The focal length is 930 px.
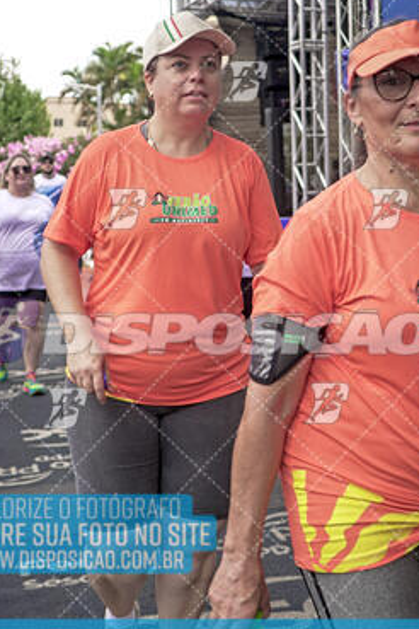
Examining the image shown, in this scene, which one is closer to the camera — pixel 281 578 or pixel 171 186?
pixel 171 186

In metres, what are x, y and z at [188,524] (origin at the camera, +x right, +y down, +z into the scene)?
(-0.06, 0.62, 2.83)

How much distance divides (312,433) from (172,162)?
47.9 inches

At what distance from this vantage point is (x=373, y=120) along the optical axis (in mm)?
1837

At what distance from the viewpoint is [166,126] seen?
2.80m

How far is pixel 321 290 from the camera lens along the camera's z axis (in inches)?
69.7

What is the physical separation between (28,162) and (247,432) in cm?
574

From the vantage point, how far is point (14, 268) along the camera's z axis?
718cm

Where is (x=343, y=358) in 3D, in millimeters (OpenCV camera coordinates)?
(258, 85, 1799)

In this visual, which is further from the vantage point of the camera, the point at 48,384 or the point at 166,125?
the point at 48,384

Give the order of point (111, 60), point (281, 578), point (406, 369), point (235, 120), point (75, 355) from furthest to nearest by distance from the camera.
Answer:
1. point (111, 60)
2. point (235, 120)
3. point (281, 578)
4. point (75, 355)
5. point (406, 369)

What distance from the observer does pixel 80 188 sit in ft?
9.18

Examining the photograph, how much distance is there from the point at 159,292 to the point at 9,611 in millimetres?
1653

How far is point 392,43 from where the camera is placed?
1783mm

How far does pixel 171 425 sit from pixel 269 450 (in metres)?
0.98

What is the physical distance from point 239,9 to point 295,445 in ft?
51.5

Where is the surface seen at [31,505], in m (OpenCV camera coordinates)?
(-0.91, 0.97, 4.87)

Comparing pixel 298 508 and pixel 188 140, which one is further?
pixel 188 140

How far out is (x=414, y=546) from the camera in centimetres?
182

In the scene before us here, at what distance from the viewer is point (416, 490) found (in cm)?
181

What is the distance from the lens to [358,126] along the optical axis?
77.1 inches

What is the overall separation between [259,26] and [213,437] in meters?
15.5

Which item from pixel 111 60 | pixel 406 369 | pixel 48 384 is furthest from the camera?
pixel 111 60
